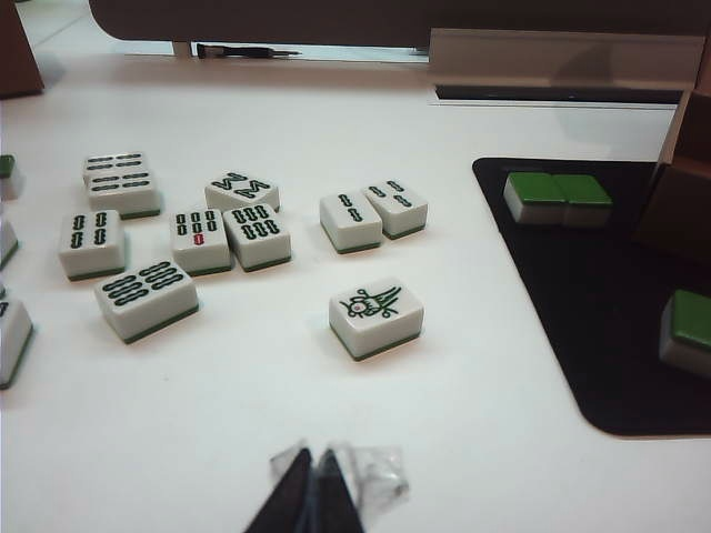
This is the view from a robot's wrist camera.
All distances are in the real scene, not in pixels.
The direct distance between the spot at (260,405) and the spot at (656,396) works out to 19.7 centimeters.
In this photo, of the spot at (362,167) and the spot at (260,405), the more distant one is the spot at (362,167).
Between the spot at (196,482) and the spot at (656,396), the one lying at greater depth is the spot at (656,396).
